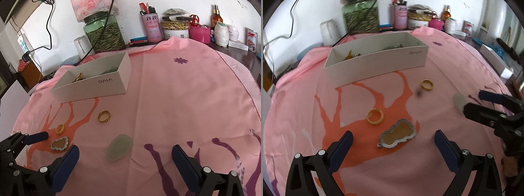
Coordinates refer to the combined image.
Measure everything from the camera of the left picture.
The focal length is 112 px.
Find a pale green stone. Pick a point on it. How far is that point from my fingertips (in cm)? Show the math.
Where the fingertips would meet: at (125, 145), depth ≈ 12.9 cm
Pale green stone: at (119, 147), depth ≈ 13.6 cm
Forward = object depth - fingertip depth = 13.6 - 12.9 = 0.7 cm
Right of the fingertips ≈ -0.7 cm
Down from the fingertips ≈ 0.4 cm
Straight-line distance = √(forward² + right² + down²) = √(0.7² + (-0.7)² + 0.4²) = 1.1 cm
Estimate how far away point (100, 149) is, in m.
0.142
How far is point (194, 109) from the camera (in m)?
0.134
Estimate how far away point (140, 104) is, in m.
0.170
